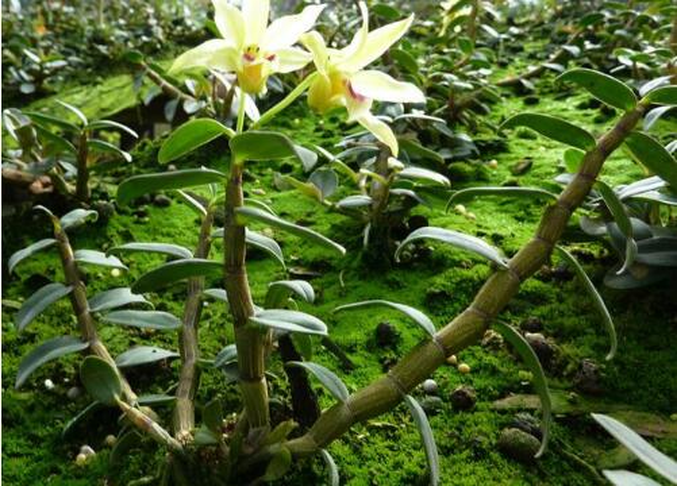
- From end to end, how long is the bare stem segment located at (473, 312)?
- Approx. 13.7 centimetres
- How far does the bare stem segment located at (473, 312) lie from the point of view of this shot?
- Approx. 28.5 centimetres
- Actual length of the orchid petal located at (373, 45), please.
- Approx. 2.3 centimetres
